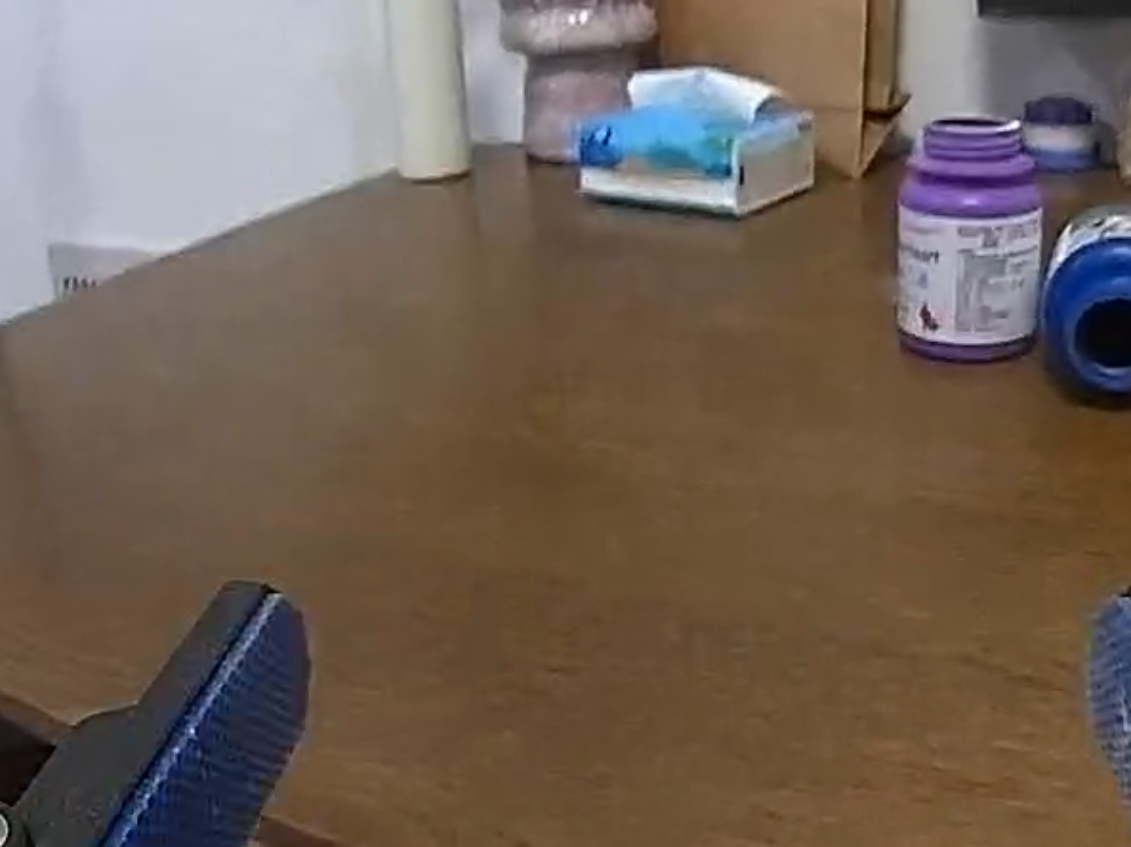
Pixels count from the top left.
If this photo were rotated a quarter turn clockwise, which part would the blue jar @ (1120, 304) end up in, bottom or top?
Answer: bottom
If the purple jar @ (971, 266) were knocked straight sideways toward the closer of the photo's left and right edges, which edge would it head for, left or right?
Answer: right
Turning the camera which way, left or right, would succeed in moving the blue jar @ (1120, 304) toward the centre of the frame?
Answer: right
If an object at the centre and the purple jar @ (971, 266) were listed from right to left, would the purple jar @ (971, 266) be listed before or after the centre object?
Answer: before
